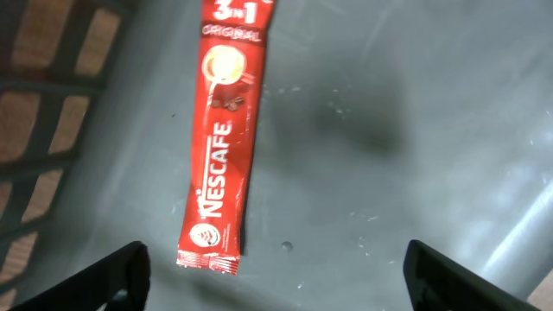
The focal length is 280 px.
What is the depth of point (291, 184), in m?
0.149
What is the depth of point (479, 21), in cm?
12.8
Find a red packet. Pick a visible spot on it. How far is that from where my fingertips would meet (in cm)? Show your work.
Where the fingertips would meet: pixel (274, 255), depth: about 9.5 cm
Red packet: pixel (235, 18), depth: about 12.2 cm
Forward = object depth - fingertip depth = 12.2 - 9.5 = 2.7 cm
Right of the fingertips: about -1.7 cm
Down from the fingertips: about -9.4 cm
Total distance = sqrt(forward^2 + right^2 + down^2) = sqrt(2.7^2 + (-1.7)^2 + (-9.4)^2) = 9.9 cm
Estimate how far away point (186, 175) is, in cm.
14.6
